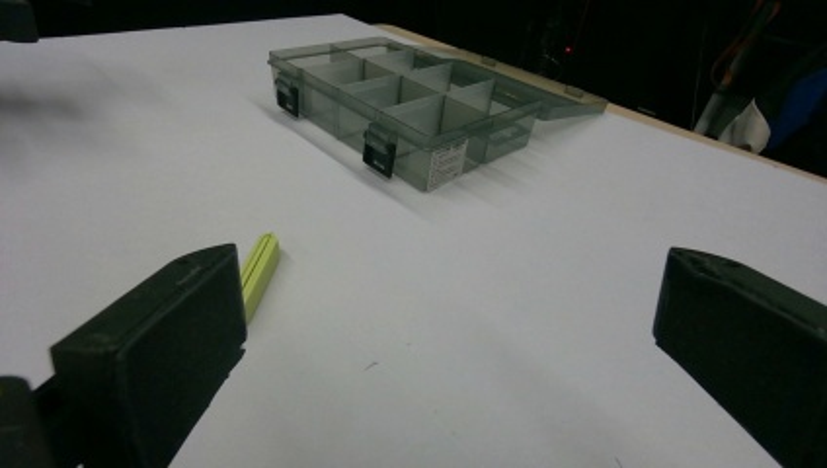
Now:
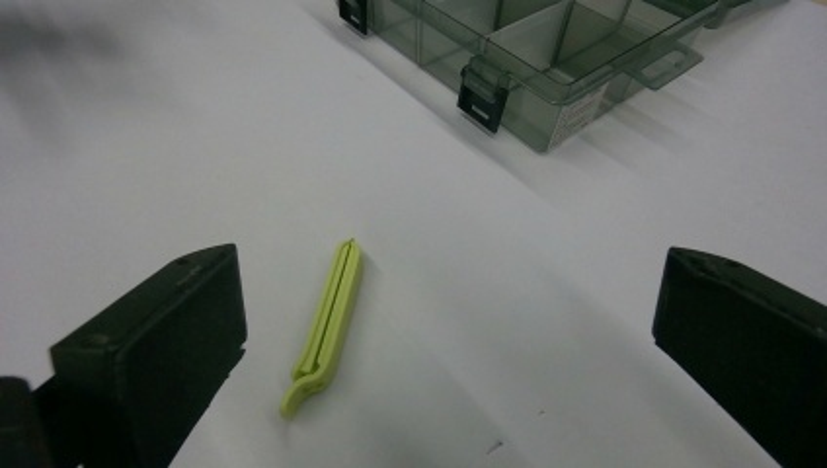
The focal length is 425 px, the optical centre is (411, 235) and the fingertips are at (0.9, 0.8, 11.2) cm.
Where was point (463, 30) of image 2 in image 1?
[365, 107]
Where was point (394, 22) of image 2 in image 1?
[321, 111]
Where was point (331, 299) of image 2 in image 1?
[249, 270]
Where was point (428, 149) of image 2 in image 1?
[338, 188]
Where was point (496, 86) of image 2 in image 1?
[387, 142]
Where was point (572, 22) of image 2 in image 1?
[447, 109]
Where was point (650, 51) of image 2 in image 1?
[494, 125]
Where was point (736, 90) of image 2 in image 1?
[565, 160]
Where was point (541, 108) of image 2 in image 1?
[420, 158]
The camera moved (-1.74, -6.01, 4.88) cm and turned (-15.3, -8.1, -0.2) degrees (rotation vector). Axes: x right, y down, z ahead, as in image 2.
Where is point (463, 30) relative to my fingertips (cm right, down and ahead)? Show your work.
Same point in image 1: (365, 107)
Lens distortion: small
Corrected for the turn = (365, 107) rotated by (15.3, 8.1, 0.2) degrees = (424, -30)
Disparity in y = -30 - 30 = -60 px
Pixels from centre = -30 - 235 = -265 px
Depth = (focal length · move down - pixels from centre · move ahead) / disparity = (425 · (-6.01) - (-265) · 4.88) / (-60) = (-2554.25 - (-1293.2)) / (-60) = -1261.05 / (-60) = 21.0 cm
Right of the camera = (x - centre x) · depth / focal length = (463 - 411) · 21.0 / 425 = 2.6 cm
Down from the camera = (y - centre y) · depth / focal length = (30 - 235) · 21.0 / 425 = -10.1 cm
Offset = (right, down, depth) - fingertips = (2.6, -10.1, 21.0) - (0.9, 0.8, 11.2) = (1.7, -10.9, 9.8) cm
Would the fingertips close on that exact spot? no
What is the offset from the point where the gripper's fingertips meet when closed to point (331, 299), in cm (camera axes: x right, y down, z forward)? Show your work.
Same point in image 1: (249, 270)
Lens distortion: small
Corrected for the turn = (249, 270) rotated by (15.3, 8.1, 0.2) degrees = (313, 156)
Disparity in y = 156 - 299 = -143 px
Pixels from centre = 156 - 235 = -79 px
Depth = (focal length · move down - pixels from centre · move ahead) / disparity = (425 · (-6.01) - (-79) · 4.88) / (-143) = (-2554.25 - (-385.52)) / (-143) = -2168.73 / (-143) = 15.2 cm
Right of the camera = (x - centre x) · depth / focal length = (331 - 411) · 15.2 / 425 = -2.9 cm
Down from the camera = (y - centre y) · depth / focal length = (299 - 235) · 15.2 / 425 = 2.3 cm
Offset = (right, down, depth) - fingertips = (-2.9, 2.3, 15.2) - (0.9, 0.8, 11.2) = (-3.8, 1.5, 4.0) cm
Would the fingertips close on that exact spot? no
